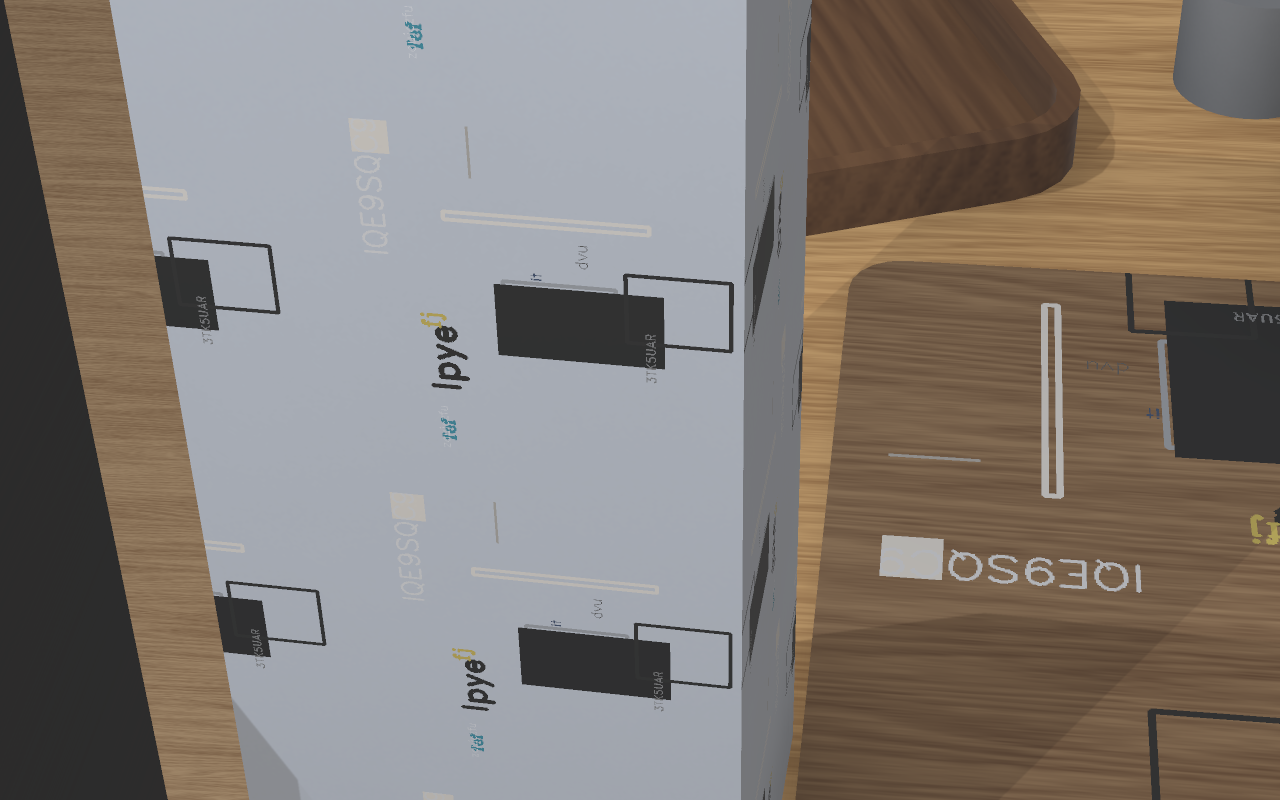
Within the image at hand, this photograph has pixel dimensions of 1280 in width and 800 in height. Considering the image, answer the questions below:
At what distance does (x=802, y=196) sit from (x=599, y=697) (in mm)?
82

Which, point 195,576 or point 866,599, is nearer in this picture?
point 866,599

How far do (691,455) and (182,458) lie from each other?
1624mm

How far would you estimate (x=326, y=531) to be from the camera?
33.2 centimetres

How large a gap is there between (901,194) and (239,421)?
0.281m

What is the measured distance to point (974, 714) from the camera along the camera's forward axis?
1.464ft

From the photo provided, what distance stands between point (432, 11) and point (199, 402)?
2.81 inches

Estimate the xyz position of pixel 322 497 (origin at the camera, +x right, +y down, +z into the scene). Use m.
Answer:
(-0.043, 0.013, 0.328)

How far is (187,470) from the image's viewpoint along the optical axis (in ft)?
6.176

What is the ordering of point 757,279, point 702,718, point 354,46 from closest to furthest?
point 354,46 → point 757,279 → point 702,718

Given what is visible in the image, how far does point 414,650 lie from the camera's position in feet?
1.127

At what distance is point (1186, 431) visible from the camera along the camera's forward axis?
510 mm

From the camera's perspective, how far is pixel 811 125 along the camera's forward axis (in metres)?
0.606

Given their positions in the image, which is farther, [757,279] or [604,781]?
[604,781]

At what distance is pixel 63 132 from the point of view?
7.493 ft

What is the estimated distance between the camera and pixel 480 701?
0.348m

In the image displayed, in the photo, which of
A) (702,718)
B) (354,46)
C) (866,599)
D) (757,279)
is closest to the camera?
(354,46)

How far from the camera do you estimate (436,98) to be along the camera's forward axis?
0.286 metres

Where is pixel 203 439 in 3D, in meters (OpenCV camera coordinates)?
(-0.059, 0.005, 0.326)

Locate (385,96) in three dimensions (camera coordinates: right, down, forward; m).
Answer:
(-0.030, -0.036, 0.287)

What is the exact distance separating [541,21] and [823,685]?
0.206m

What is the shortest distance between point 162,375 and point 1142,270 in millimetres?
1509

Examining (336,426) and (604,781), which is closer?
(336,426)
